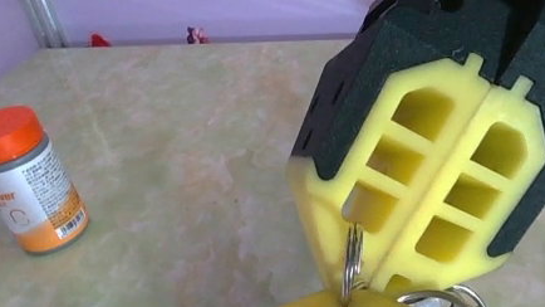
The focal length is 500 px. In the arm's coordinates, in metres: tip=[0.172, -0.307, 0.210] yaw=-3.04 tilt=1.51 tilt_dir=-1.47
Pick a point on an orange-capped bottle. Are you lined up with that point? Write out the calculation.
Orange-capped bottle: pixel (20, 180)
Spot straight below the gripper: below the image
Error right in the image ≈ -0.247 m
Error up in the image ≈ 0.209 m
Image right, in the arm's axes = (cos(yaw), sin(yaw)) = (cos(-3.04), sin(-3.04)) = (-0.995, -0.101)
Image up, in the arm's axes = (-sin(yaw), cos(yaw)) = (0.101, -0.995)
Move = error right · image right + error up · image up = -0.247 · (-0.995, -0.101) + 0.209 · (0.101, -0.995) = (0.267, -0.183) m
New position = tip + move = (0.172, -0.307) + (0.267, -0.183) = (0.439, -0.490) m
Distance to move = √(0.267² + (-0.183)²) = 0.324 m
Lined up (within 0.02 m)? 0.324 ≥ 0.02, so no
